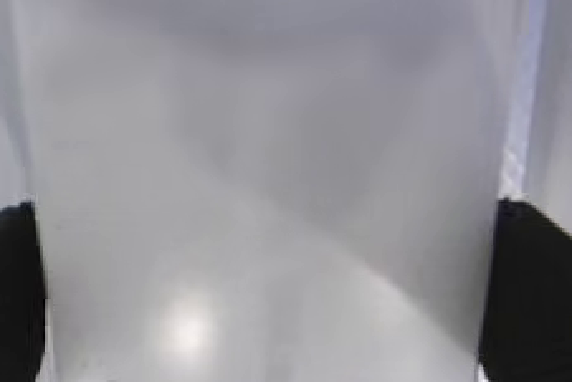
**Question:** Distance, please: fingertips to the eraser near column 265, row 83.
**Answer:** 3.0 cm

